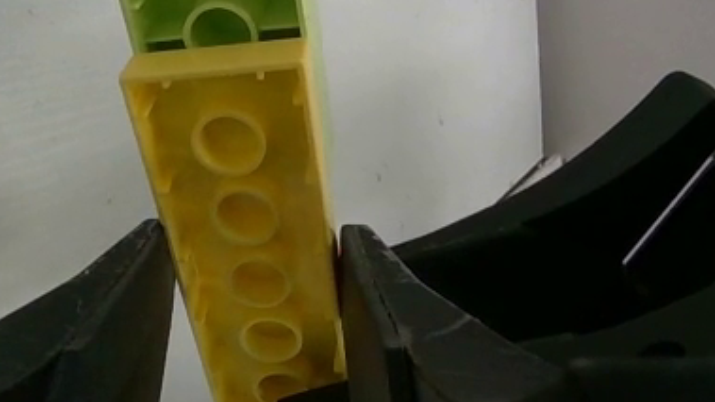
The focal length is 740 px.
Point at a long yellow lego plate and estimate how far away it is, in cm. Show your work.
Location: (227, 123)
Opposite edges: (172, 249), (331, 228)
Size in the image = sqrt((331 - 172)**2 + (249 - 228)**2) = 160 px
True size ~ 3.0 cm
Depth = focal length * true size / size in the image = 740 * 3.0 / 160 = 13.9 cm
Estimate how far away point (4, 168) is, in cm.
21.0
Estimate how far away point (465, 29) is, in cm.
49.3
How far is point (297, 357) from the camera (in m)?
0.153
